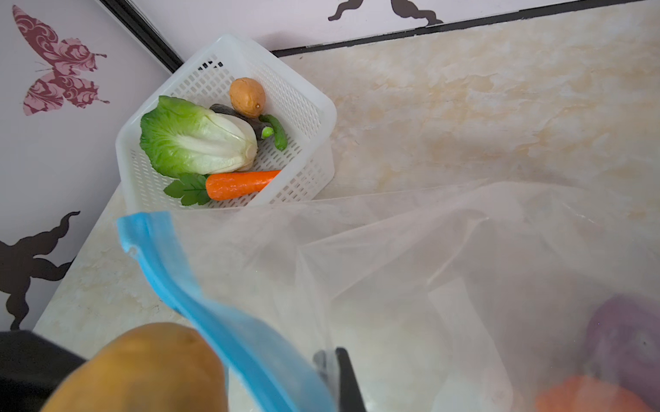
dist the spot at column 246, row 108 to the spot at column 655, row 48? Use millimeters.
Approximately 505 millimeters.
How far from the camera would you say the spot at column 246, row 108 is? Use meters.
Somewhere near 0.470 meters.
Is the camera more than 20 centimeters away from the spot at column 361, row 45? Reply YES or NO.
YES
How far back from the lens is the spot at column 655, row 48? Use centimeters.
It's roughly 29.9 centimeters from the lens.
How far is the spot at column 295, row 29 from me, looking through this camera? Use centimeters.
Looks like 56.4 centimeters.
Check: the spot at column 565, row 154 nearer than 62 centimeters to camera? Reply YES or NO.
YES
